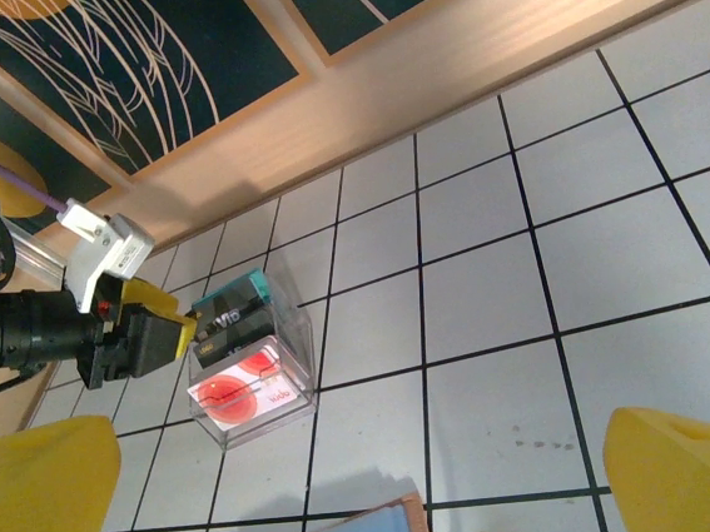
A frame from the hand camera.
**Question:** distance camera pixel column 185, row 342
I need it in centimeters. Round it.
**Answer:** Somewhere near 43 cm.

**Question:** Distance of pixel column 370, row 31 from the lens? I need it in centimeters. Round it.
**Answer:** Close to 52 cm.

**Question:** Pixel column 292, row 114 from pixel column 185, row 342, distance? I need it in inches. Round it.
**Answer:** 13 in or so.

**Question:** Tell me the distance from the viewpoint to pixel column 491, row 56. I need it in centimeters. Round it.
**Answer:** The camera is 54 cm from pixel column 491, row 56.

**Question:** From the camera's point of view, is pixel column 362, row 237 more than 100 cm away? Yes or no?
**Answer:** no

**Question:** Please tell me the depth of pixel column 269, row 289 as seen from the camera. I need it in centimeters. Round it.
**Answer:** That's 45 cm.

